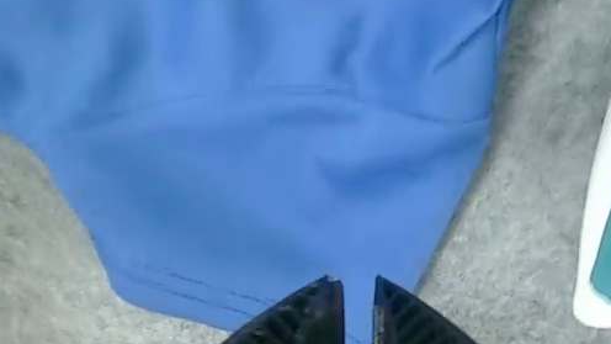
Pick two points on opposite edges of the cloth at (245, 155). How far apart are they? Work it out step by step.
Actual size ≈ 14.3 cm
Edges: (38, 155), (481, 155)
Apparent size = 481 - 38 = 443 px
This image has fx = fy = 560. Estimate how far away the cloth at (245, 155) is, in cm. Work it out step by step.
Depth = focal length · actual size / apparent size = 560 · 14.3 / 443 = 18.1 cm
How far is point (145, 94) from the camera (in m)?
0.175
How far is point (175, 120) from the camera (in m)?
0.178
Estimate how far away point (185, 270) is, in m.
0.197
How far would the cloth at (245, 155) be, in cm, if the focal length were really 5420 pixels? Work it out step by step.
Depth = focal length · actual size / apparent size = 5420 · 14.3 / 443 = 175.0 cm
